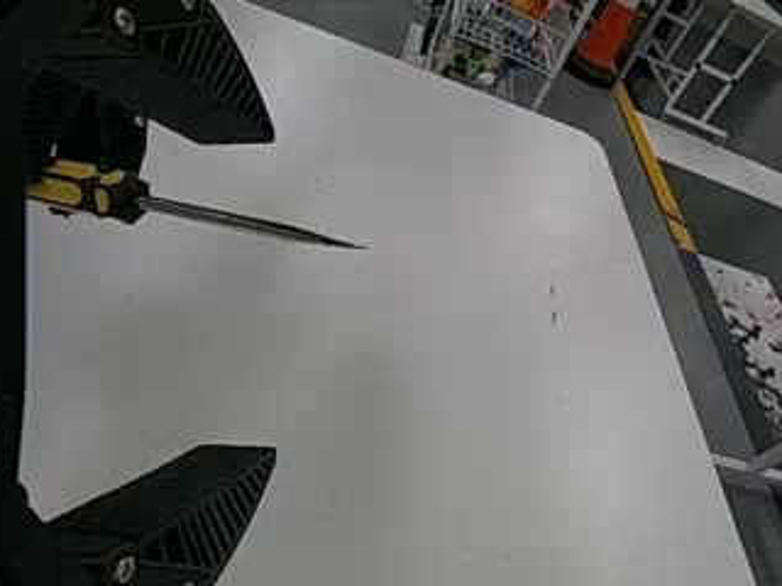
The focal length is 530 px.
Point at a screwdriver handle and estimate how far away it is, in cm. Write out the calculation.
Pixel: (79, 189)
Edge pixels: (39, 181), (137, 201)
Size in pixels = sqrt((137 - 39)^2 + (201 - 181)^2) = 100 px
Physical size: about 3.9 cm
Depth = focal length * physical size / size in pixels = 530 * 3.9 / 100 = 20.7 cm
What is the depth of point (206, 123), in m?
0.174
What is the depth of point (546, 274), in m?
0.548
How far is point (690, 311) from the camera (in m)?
1.986
